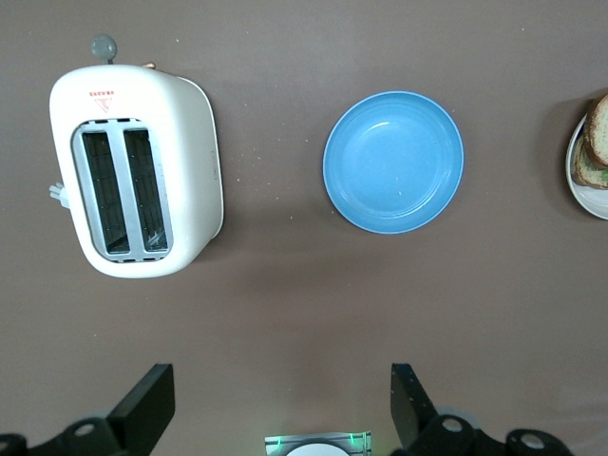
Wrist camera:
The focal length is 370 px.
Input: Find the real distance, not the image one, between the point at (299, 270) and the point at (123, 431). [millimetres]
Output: around 472 mm
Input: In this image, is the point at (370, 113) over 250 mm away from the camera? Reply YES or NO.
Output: YES
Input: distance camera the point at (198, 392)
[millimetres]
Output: around 644 mm
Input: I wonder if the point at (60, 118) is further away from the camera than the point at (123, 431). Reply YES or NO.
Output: YES
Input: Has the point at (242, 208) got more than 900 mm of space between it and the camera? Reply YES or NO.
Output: NO
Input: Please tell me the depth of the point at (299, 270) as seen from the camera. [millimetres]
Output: around 583 mm
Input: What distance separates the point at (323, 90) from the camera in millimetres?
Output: around 508 mm
